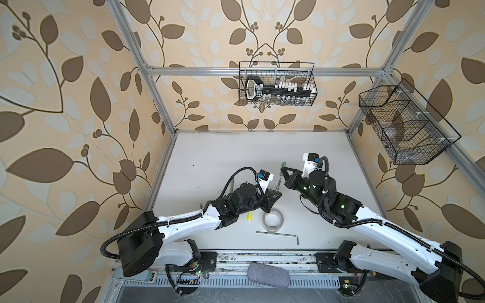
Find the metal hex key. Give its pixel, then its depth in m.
(279, 234), 0.827 m
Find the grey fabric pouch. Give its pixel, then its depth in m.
(269, 275), 0.692 m
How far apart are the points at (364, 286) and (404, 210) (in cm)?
37.9
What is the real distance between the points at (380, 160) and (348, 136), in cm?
28.3
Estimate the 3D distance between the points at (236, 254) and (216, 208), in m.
0.33
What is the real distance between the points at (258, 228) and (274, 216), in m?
0.09
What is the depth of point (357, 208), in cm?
51.5
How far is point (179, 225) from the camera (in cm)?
47.5
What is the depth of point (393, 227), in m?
0.46
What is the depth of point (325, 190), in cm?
50.6
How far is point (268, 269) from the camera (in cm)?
70.7
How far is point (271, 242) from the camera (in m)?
0.81
